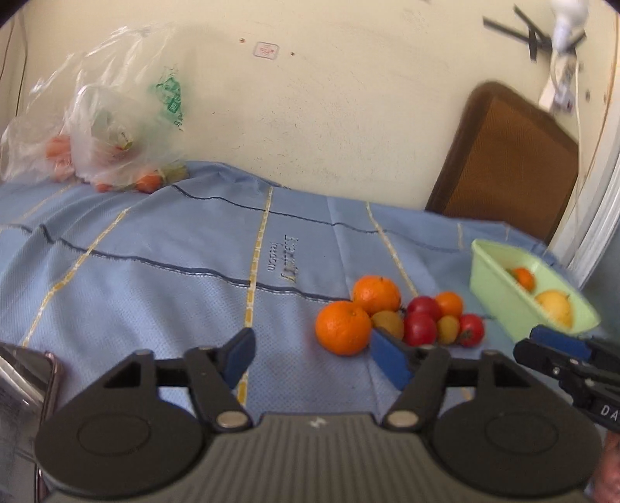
Query: Estimate the camera's range to point (130, 197). Give it in m.
Result: 0.300
Query: Estimate the camera's range to point (88, 365). Give it in m.
Result: 0.123
Query: Estimate the camera's range to point (416, 103). Give it in m.
Result: 0.394
Query: Estimate the camera's range to point (125, 169). Give it in m.
Result: 0.299
Query: Estimate the camera's range to point (92, 139). Give it in m.
Result: 0.239
Query: Estimate the camera's range to point (205, 259). Give it in m.
Result: 0.242
Query: So how far away from us is point (260, 124) in this picture, in m?
Result: 0.405
Query: Please give distance of point (92, 139) from point (260, 124). Give it in m.
Result: 0.253
